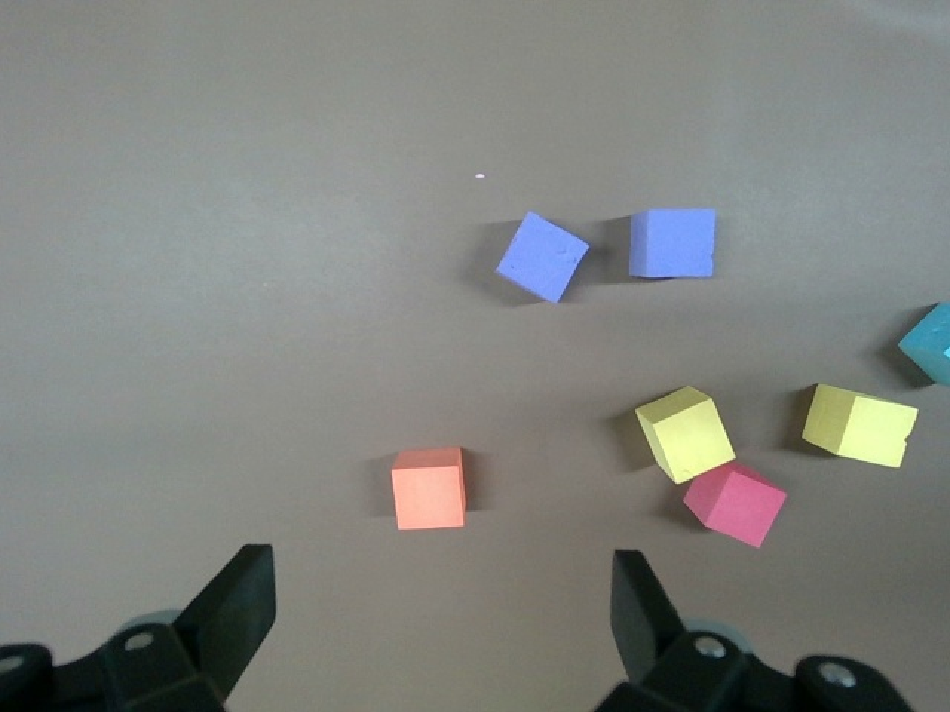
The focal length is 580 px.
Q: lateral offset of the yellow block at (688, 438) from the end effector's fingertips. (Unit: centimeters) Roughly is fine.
right 20
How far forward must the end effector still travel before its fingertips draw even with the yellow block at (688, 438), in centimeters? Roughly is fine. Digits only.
36
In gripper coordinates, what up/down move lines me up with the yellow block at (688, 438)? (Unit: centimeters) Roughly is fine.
down 4
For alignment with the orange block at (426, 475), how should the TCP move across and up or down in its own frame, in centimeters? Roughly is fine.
left 4, down 7
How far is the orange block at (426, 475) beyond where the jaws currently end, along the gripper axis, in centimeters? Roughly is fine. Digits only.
36
